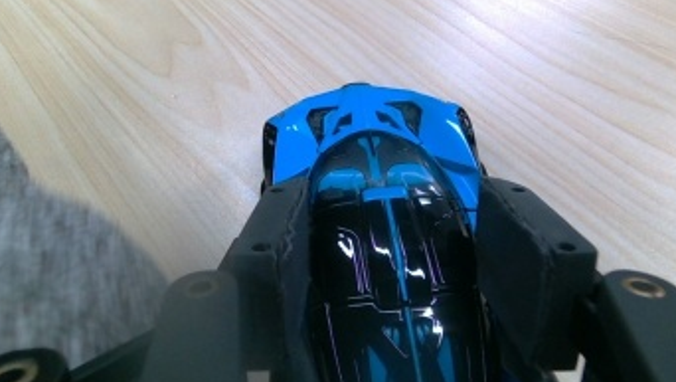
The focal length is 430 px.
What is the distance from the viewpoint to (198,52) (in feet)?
0.65

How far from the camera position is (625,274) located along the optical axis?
6.4 centimetres

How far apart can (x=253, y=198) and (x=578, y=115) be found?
13.0 cm

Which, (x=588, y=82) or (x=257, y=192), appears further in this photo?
(x=588, y=82)

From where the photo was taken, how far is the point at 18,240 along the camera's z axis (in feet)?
0.34

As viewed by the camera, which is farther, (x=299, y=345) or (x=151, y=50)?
(x=151, y=50)

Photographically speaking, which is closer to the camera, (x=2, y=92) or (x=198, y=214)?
(x=198, y=214)

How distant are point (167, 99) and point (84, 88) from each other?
0.04m

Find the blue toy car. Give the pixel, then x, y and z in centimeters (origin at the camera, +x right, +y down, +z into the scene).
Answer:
[382, 210], at (0.9, 0.4, 9.0)

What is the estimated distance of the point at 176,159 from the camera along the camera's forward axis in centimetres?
16.2

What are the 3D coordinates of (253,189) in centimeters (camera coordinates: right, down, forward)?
(-2.9, -0.1, 15.3)

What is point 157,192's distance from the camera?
0.506ft

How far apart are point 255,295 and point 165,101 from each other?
137mm

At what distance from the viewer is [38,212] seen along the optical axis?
0.11m

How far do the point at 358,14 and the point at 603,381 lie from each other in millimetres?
189

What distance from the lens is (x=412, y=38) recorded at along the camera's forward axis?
19.7cm

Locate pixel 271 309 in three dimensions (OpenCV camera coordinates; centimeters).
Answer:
(-1.1, 1.9, 6.9)

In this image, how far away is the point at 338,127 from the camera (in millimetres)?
128
